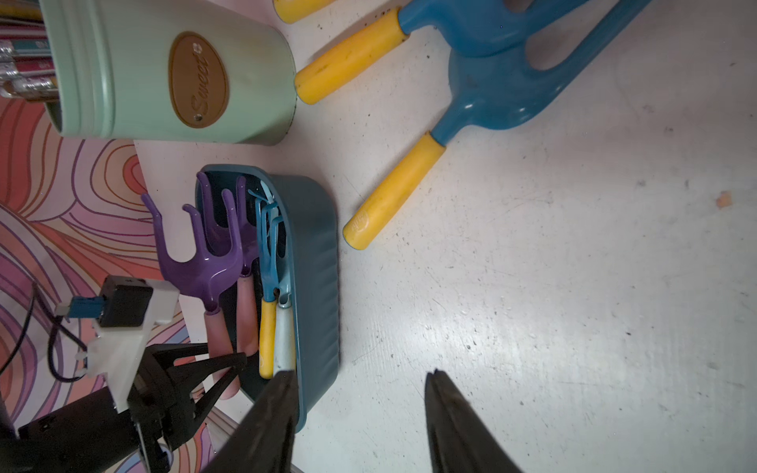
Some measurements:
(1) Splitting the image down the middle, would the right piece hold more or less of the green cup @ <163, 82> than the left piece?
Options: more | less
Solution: less
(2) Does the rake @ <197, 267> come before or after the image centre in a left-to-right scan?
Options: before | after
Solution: before
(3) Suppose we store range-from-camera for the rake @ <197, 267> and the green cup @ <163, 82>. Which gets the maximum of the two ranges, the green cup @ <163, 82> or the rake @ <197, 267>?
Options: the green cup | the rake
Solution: the rake
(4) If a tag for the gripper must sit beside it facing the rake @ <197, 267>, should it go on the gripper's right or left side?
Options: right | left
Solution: left
